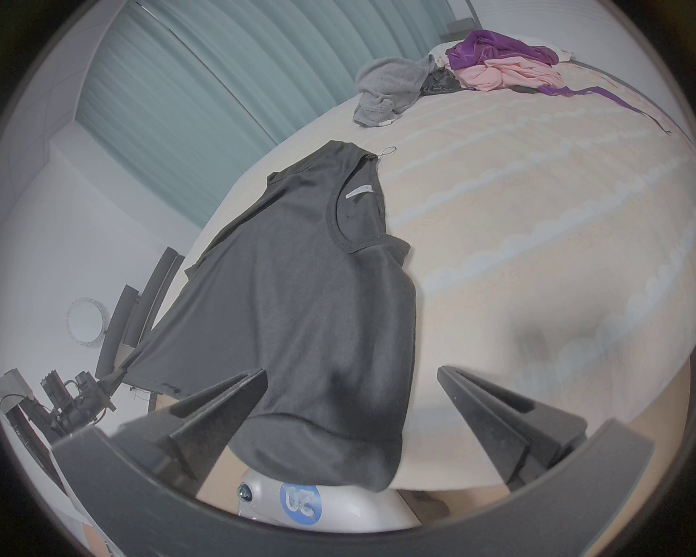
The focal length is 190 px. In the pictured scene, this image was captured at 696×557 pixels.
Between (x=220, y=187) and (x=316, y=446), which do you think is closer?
(x=316, y=446)

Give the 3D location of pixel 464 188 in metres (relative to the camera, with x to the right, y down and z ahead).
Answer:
(0.106, -0.081, 0.143)

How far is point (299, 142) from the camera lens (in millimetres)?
670

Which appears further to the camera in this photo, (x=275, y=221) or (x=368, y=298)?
(x=275, y=221)

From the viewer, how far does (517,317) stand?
0.082m

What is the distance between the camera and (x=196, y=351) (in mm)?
235

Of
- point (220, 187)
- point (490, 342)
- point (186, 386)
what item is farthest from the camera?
point (220, 187)

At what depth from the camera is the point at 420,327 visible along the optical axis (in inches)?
4.35

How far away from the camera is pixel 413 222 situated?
155 mm

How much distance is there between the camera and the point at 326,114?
33.01 inches

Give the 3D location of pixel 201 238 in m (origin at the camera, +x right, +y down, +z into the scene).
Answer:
(-0.709, -0.193, 0.759)

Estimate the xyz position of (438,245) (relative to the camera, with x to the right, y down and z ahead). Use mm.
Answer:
(68, -25, 132)

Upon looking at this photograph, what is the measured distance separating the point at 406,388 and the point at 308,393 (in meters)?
0.064

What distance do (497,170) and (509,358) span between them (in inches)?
6.45

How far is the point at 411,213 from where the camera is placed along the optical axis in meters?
0.162

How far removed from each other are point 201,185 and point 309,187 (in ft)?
7.145

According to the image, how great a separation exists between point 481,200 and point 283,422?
231mm

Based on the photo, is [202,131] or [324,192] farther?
[202,131]

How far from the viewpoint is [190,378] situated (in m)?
0.215

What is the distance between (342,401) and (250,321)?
0.139m

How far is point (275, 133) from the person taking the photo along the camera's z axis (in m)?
1.255

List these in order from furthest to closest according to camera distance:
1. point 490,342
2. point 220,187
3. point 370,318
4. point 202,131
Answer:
point 220,187 > point 202,131 > point 370,318 > point 490,342

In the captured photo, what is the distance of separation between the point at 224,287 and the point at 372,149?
1.096 ft
